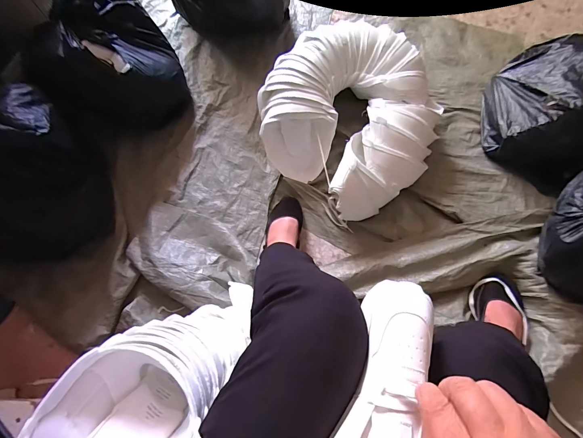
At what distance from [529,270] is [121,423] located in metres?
0.841

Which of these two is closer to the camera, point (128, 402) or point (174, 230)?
point (128, 402)

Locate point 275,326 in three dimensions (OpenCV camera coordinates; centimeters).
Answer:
(-1.6, 11.0, 32.4)

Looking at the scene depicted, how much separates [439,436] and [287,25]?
123.3 cm

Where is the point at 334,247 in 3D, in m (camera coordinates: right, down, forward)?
(0.113, 0.074, 0.831)

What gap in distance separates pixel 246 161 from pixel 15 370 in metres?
0.817

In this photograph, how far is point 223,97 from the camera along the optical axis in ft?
3.374

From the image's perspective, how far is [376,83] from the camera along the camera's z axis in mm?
828

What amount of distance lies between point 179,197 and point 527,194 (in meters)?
0.948

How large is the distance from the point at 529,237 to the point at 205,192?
854mm

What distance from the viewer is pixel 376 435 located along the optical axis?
0.258 meters

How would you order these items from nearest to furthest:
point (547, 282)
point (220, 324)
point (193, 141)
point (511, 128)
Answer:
point (220, 324) → point (547, 282) → point (511, 128) → point (193, 141)

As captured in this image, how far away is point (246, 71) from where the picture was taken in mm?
1058

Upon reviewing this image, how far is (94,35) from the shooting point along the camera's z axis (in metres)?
0.811

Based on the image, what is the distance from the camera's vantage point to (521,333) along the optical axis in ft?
2.194

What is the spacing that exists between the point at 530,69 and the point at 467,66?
213mm

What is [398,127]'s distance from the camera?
792mm

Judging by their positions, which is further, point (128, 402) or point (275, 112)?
point (275, 112)

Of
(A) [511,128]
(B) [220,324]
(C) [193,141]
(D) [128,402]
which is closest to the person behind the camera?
(D) [128,402]

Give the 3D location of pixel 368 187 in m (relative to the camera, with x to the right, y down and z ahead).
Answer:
(0.188, -0.077, 0.768)

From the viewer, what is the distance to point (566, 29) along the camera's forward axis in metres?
1.032

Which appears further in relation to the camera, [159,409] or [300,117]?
[300,117]

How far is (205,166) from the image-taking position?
0.943 metres
